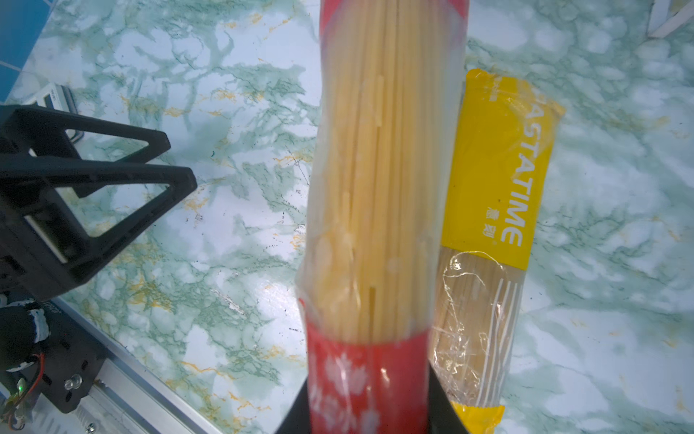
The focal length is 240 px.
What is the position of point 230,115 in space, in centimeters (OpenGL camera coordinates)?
(-15.6, 10.2, -27.7)

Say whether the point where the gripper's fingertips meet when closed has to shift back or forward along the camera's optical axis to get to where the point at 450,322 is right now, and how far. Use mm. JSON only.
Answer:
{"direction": "forward", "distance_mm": 95}

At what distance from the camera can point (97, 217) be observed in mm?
291

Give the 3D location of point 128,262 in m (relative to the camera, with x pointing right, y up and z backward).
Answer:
(-0.273, -0.056, -0.278)

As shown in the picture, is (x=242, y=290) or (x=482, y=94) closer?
(x=482, y=94)

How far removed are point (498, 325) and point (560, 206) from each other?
11.5 centimetres

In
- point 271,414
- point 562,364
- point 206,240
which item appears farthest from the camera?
point 206,240

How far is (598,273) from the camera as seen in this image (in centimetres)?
20.5

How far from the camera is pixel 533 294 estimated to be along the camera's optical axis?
21.2 centimetres

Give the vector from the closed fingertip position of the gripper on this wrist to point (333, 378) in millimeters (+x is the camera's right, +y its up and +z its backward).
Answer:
(-7, 15, 40)

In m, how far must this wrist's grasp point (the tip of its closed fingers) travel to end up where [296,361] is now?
0.180

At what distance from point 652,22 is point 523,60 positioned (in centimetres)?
11.1

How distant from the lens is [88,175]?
0.128 m

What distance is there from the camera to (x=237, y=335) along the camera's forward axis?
24.9 centimetres

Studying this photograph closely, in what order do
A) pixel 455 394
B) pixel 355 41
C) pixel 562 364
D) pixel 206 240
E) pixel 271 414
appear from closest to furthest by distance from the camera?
pixel 355 41 < pixel 455 394 < pixel 562 364 < pixel 271 414 < pixel 206 240

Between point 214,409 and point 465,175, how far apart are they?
1.057 feet

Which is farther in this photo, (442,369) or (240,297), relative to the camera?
(240,297)

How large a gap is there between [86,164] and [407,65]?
0.171m

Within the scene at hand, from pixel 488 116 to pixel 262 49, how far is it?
25.5cm

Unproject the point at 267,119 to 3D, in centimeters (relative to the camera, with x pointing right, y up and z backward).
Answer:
(-11.1, 9.5, -26.9)

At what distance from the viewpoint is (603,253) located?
0.206m

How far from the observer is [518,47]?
0.236 meters

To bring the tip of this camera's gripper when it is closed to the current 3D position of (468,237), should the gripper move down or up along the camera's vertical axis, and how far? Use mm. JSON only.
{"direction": "up", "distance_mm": 30}

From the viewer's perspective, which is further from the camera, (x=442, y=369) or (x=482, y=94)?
(x=482, y=94)

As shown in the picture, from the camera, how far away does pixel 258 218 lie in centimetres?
25.9

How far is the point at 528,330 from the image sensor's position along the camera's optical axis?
8.24 inches

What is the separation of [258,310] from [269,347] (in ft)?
0.116
